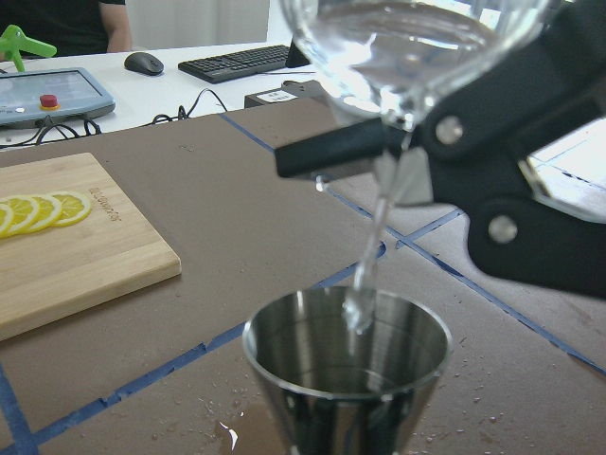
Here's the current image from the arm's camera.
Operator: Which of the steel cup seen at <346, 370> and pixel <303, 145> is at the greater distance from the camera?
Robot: The steel cup seen at <346, 370>
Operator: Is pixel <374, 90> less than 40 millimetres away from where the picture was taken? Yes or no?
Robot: No
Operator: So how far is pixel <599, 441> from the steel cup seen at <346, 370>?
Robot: About 247 millimetres
